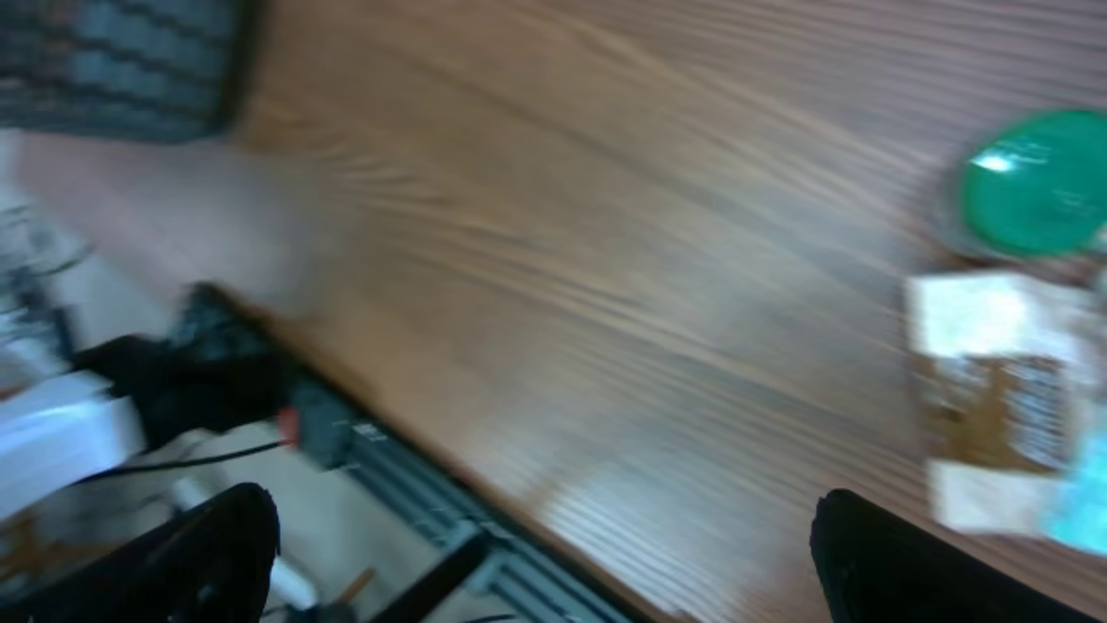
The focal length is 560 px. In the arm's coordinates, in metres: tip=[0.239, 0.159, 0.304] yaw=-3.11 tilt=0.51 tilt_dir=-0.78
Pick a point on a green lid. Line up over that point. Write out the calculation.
Green lid: at (1035, 173)
Spot straight below the gripper: (713, 332)
Gap right in the image: about 0.146 m
Gap up in the image: about 0.085 m
Image right, in the arm's axes = (cos(yaw), sin(yaw)) = (cos(-3.11), sin(-3.11)) = (-1.000, -0.032)
Image up, in the arm's axes = (-sin(yaw), cos(yaw)) = (0.032, -1.000)
Move = gap right * image right + gap up * image up = 0.146 * (-1.000, -0.032) + 0.085 * (0.032, -1.000) = (-0.143, -0.090) m
Target = tip + move = (0.239, 0.159) + (-0.143, -0.090) = (0.096, 0.069) m
Length of the move = sqrt((-0.143)^2 + (-0.090)^2) = 0.169 m
Lined up to begin with (within 0.02 m)? 0.169 >= 0.02, so no
